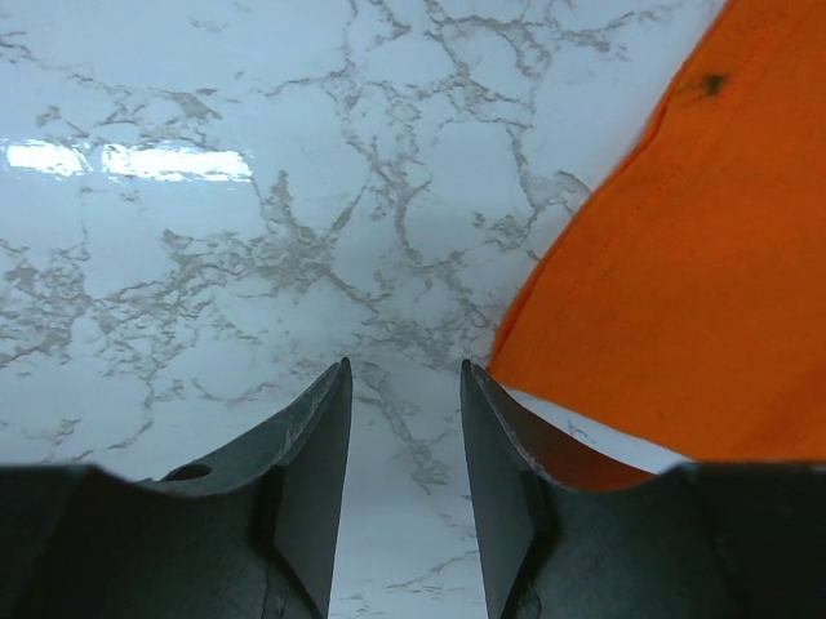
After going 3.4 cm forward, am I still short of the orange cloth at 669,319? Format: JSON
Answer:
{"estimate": false}
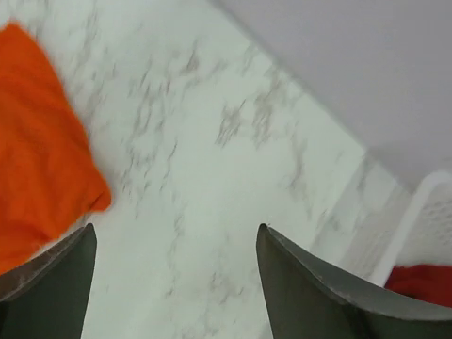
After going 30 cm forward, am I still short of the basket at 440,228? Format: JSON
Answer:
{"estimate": false}
